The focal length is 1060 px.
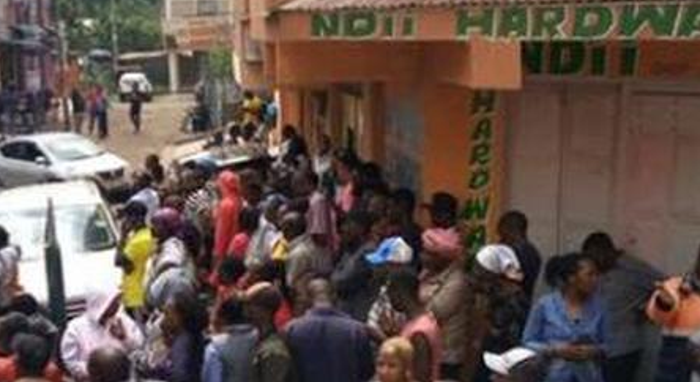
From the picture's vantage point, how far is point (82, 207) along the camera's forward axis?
1185 centimetres

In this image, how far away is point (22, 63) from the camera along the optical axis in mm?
46675

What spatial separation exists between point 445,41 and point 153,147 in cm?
2591

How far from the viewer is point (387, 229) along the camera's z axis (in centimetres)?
782

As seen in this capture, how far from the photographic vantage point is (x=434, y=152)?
8511 millimetres

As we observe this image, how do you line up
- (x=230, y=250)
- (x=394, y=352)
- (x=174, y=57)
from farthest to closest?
1. (x=174, y=57)
2. (x=230, y=250)
3. (x=394, y=352)

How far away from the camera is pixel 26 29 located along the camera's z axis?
43.9 m

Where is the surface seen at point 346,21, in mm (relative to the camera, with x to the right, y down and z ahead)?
(-27, -1137, 7176)

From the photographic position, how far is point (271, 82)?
33.6ft

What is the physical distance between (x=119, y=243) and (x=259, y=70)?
3.83m

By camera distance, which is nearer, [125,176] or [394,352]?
[394,352]

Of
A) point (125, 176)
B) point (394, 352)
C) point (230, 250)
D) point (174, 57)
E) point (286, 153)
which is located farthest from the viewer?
point (174, 57)

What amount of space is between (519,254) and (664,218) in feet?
3.43

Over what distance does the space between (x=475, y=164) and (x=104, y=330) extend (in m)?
3.37

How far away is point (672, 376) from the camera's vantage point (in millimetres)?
6204

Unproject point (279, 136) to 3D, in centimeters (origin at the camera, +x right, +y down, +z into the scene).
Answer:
(-146, -113, 2209)

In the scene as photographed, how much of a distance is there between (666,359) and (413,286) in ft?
5.21

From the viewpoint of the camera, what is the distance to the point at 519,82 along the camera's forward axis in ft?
22.3

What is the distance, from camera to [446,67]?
7.76 m

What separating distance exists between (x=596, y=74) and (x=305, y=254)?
2.40 m

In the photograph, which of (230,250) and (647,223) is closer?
(647,223)

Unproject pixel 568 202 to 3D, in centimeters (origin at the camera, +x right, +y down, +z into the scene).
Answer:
(161, 9, 784)

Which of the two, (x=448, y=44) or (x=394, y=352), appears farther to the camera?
(x=448, y=44)
